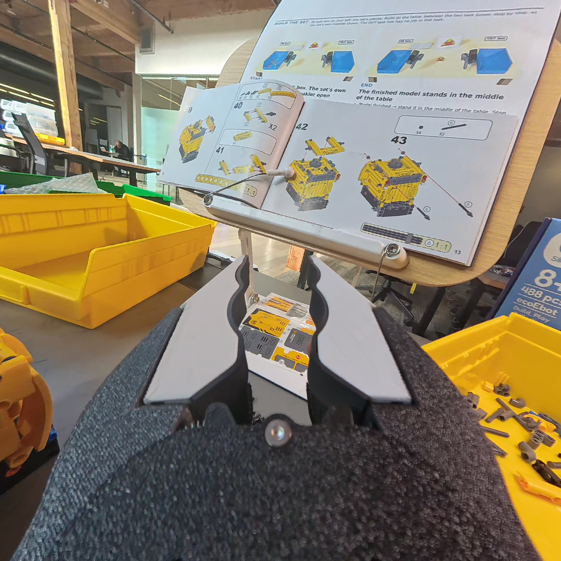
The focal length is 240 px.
**Question:** Which of these two is further from the camera: the blue set box located at (537,291), the open instruction booklet located at (349,170)? Answer in JSON.
**Answer:** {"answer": "blue set box"}

**Question:** Please report the distance between the lens and the empty yellow bin located at (100,261). [cm] No need to be exact. Answer in JSON.
**Answer:** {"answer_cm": 24}

**Question:** What depth would a depth sensor at the camera report for pixel (143,249) (cm)? No need to be exact. Answer in JSON.
**Answer:** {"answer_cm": 30}

**Question:** Let me know the depth of pixel (146,283). [cm] No need to be exact. Answer in JSON.
**Answer:** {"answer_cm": 34}

**Question:** What is the distance between the camera and pixel (463,7) (cm)? No need to be exact. Answer in JSON.
**Answer:** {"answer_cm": 22}

